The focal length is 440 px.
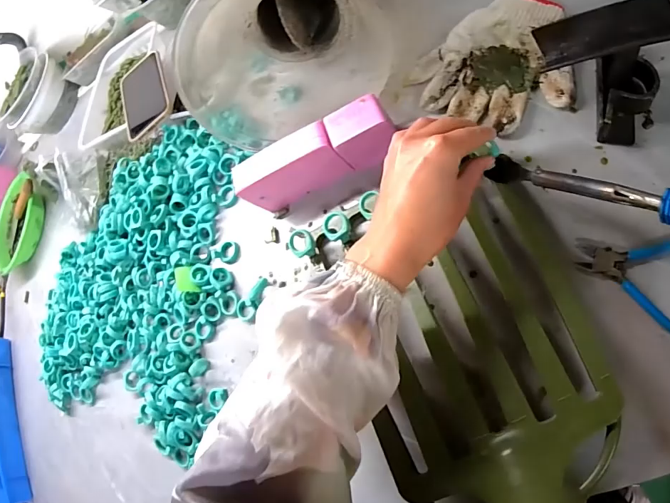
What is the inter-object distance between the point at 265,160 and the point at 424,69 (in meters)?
0.195

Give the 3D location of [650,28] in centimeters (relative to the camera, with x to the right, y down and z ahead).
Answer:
(25.1, -20.3, 26.6)

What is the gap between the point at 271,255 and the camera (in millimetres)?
481

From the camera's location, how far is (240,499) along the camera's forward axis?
25.0 cm

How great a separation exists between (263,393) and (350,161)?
258 mm

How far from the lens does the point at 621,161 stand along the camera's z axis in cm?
34.1

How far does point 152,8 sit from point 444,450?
0.783 m

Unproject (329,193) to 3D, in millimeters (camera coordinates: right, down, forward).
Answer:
(-6, -61, 464)

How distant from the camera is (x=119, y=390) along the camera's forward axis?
1.842 ft

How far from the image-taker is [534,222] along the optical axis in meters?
0.354

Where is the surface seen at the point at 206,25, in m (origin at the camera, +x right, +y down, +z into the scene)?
(-0.124, -0.201, 0.346)

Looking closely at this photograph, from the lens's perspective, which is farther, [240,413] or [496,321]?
[496,321]

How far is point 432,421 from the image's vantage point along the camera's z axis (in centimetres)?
33.5

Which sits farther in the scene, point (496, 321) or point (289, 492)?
point (496, 321)

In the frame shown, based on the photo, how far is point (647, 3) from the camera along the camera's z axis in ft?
0.832

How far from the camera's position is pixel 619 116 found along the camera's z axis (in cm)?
34.6

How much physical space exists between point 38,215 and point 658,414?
3.281 feet

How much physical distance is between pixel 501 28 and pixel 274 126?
26.9cm

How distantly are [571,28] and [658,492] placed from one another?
1.108 m

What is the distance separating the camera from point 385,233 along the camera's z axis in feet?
0.986
